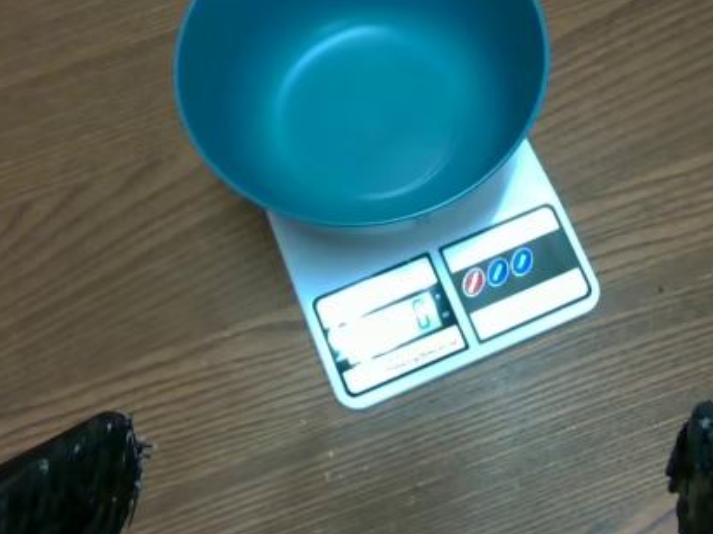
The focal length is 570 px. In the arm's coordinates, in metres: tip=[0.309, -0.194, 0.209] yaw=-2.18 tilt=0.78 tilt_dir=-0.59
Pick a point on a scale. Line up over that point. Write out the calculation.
Scale: at (429, 290)
Where the gripper would land: (416, 440)
Offset right in the image ≈ 0.006 m
Offset up in the image ≈ 0.076 m
Image right, in the arm's axes = (cos(yaw), sin(yaw)) = (cos(-2.18), sin(-2.18)) = (-0.572, -0.820)
Image up, in the arm's axes = (-sin(yaw), cos(yaw)) = (0.820, -0.572)
Move = offset right * image right + offset up * image up = 0.006 * (-0.572, -0.820) + 0.076 * (0.820, -0.572) = (0.059, -0.048) m
New position = tip + move = (0.309, -0.194) + (0.059, -0.048) = (0.368, -0.242) m
Distance to move = sqrt(0.059^2 + (-0.048)^2) = 0.076 m
Lined up to begin with (within 0.02 m)? 0.076 >= 0.02, so no
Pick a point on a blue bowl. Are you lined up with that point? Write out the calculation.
Blue bowl: at (363, 49)
Where the gripper would land: (416, 440)
Offset right in the image ≈ -0.030 m
Offset up in the image ≈ 0.208 m
Image right, in the arm's axes = (cos(yaw), sin(yaw)) = (cos(-2.18), sin(-2.18)) = (-0.572, -0.820)
Image up, in the arm's axes = (-sin(yaw), cos(yaw)) = (0.820, -0.572)
Move = offset right * image right + offset up * image up = -0.030 * (-0.572, -0.820) + 0.208 * (0.820, -0.572) = (0.188, -0.094) m
New position = tip + move = (0.309, -0.194) + (0.188, -0.094) = (0.497, -0.288) m
Distance to move = sqrt(0.188^2 + (-0.094)^2) = 0.210 m
Lined up (within 0.02 m)? 0.210 >= 0.02, so no
